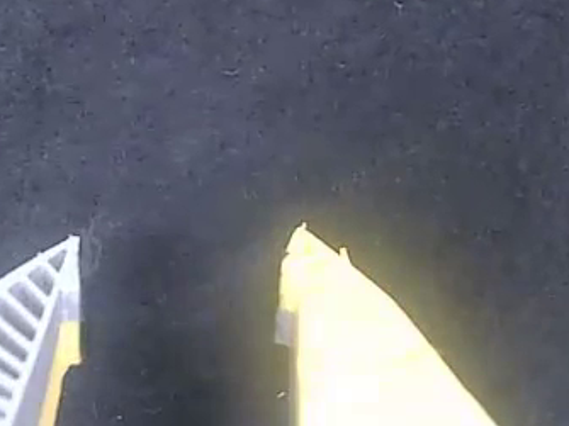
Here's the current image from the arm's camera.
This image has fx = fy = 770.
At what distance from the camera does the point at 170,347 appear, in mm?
157
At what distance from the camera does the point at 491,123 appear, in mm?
176
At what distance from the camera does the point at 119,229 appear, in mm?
150
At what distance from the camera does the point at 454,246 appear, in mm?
176
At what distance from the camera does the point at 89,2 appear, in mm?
143
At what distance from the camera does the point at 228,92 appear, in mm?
154
